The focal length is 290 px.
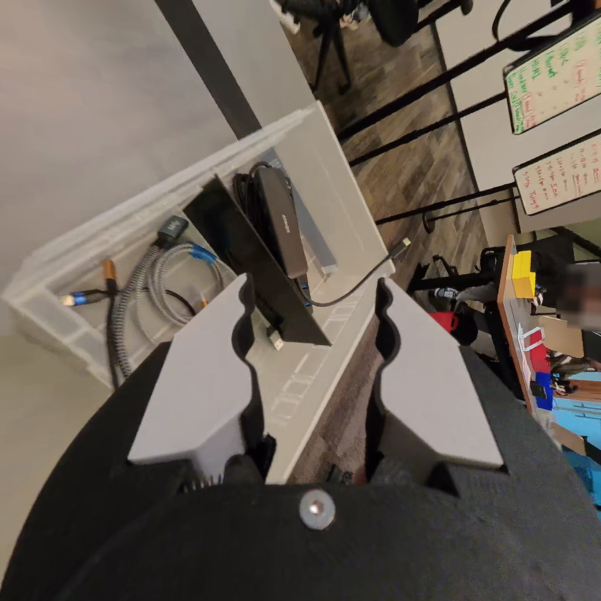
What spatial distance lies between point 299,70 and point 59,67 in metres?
0.32

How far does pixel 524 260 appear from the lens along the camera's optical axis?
199.4 centimetres

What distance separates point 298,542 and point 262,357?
30.5 centimetres

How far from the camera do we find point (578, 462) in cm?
361.9

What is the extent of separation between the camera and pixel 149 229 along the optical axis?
0.888 feet

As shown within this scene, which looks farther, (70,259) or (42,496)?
(70,259)

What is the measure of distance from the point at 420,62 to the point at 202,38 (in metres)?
3.68

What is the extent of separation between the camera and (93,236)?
6.55 inches

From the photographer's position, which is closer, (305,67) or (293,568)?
(293,568)

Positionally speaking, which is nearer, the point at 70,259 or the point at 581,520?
the point at 581,520

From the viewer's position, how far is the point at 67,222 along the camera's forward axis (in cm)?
23.3

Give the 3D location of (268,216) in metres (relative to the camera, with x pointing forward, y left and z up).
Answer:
(0.320, 0.032, 0.090)

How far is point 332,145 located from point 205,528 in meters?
0.34

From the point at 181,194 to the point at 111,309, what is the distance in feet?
0.31

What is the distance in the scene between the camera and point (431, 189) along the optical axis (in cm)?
298.6

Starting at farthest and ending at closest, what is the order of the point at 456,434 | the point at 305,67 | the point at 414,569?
the point at 305,67 → the point at 456,434 → the point at 414,569

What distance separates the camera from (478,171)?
154.92 inches

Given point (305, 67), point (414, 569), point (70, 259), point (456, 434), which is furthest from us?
point (305, 67)

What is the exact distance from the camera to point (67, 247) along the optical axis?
0.15m

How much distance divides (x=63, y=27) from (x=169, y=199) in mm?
172

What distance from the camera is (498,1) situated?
2834 millimetres

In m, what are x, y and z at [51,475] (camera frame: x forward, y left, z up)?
(0.060, 0.048, -0.034)

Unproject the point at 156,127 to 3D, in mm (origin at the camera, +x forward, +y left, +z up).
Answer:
(286, 133, 160)
